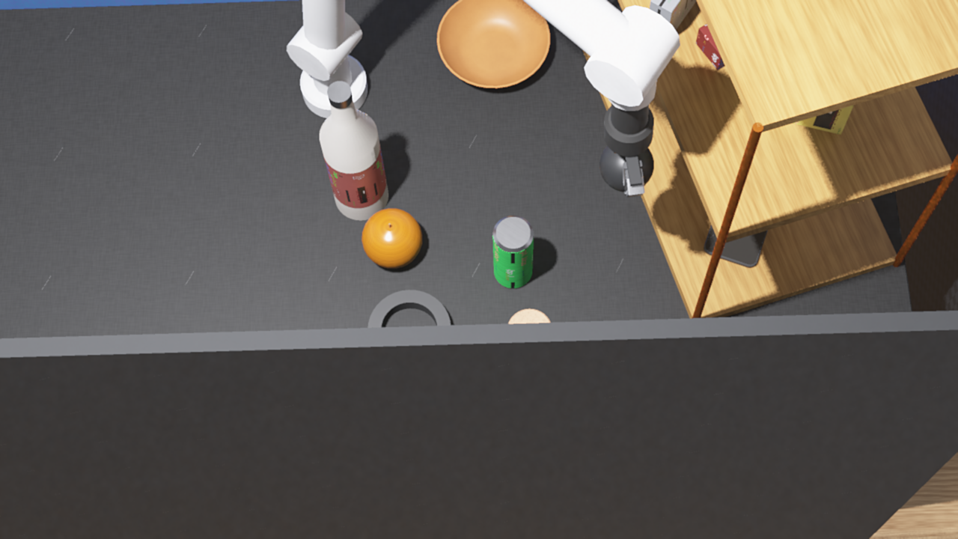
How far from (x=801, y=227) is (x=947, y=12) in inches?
22.29

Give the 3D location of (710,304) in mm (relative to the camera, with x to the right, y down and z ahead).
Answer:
(315, 47, 2044)

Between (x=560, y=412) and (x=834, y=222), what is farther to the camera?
(x=834, y=222)

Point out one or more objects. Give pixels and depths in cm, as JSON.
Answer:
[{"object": "can", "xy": [513, 251], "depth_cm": 195.4}, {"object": "bowl", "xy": [492, 41], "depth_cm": 222.1}]

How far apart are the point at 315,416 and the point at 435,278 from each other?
17.12 inches

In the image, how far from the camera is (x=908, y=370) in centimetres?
159.3

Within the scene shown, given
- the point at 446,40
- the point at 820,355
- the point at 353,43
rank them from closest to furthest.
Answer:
the point at 820,355 < the point at 353,43 < the point at 446,40

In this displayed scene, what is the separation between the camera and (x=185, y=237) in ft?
6.938

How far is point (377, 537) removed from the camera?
7.467 ft

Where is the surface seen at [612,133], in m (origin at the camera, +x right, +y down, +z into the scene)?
(0.154, -0.156, 1.731)

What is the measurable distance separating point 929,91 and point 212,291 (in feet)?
3.747

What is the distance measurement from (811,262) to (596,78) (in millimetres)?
595

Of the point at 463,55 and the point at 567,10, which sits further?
the point at 463,55

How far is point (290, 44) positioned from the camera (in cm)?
204.5

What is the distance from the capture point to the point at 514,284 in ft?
6.754

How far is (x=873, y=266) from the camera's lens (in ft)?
6.760

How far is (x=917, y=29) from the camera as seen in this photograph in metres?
1.552

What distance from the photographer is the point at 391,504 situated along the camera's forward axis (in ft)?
6.857
